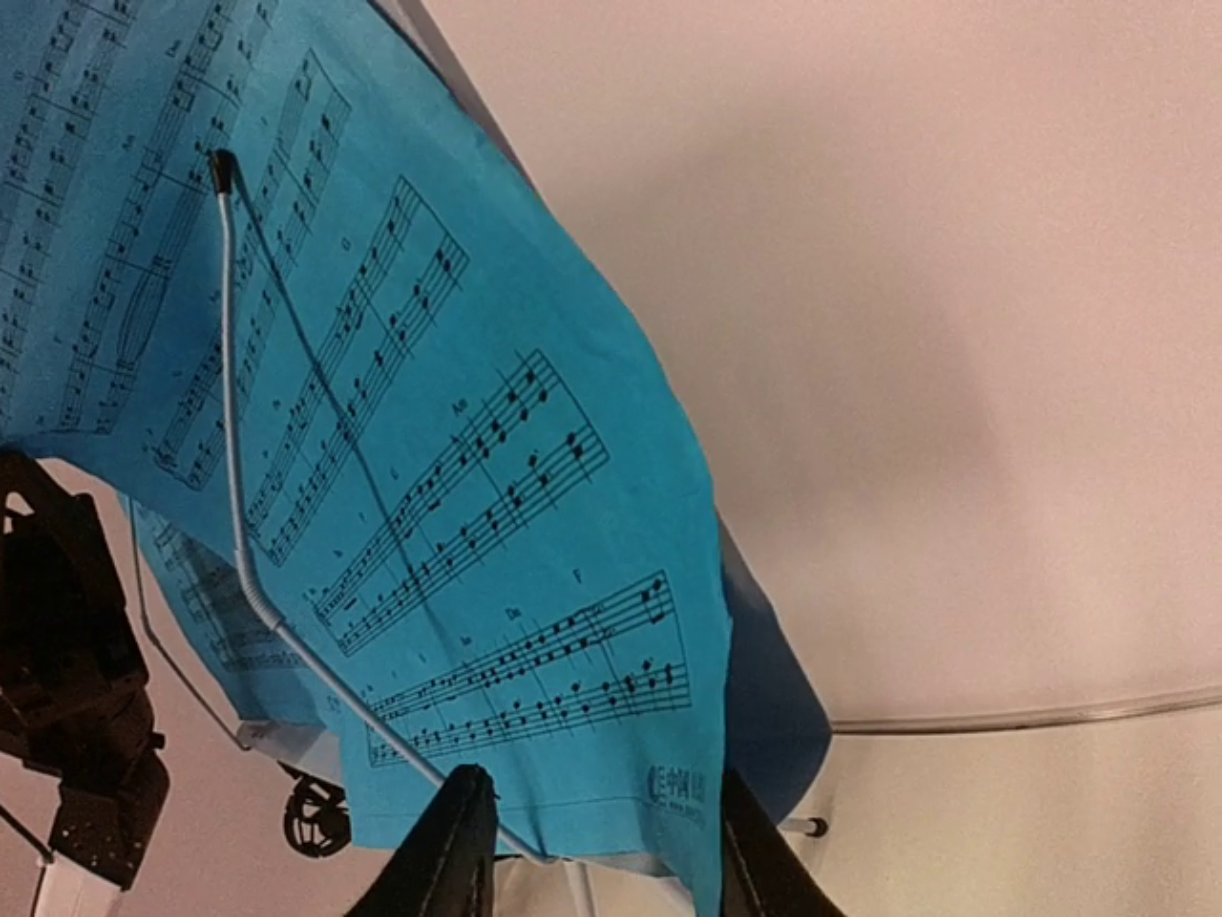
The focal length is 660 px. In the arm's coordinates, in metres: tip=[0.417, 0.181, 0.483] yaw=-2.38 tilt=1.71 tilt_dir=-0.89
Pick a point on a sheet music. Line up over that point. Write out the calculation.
Sheet music: pixel (482, 516)
Spot straight below the gripper: below the image
Offset right in the image ≈ -0.005 m
Offset up in the image ≈ 0.049 m
Image right, in the arm's axes = (cos(yaw), sin(yaw)) = (cos(-2.38), sin(-2.38)) = (-0.724, -0.690)
Image up, in the arm's axes = (-sin(yaw), cos(yaw)) = (0.690, -0.724)
Move = offset right · image right + offset up · image up = -0.005 · (-0.724, -0.690) + 0.049 · (0.690, -0.724) = (0.037, -0.032) m
New position = tip + move = (0.417, 0.181) + (0.037, -0.032) = (0.454, 0.149) m
Length of the move = √(0.037² + (-0.032)²) = 0.049 m
Lined up before the move (within 0.02 m)? 0.049 ≥ 0.02, so no
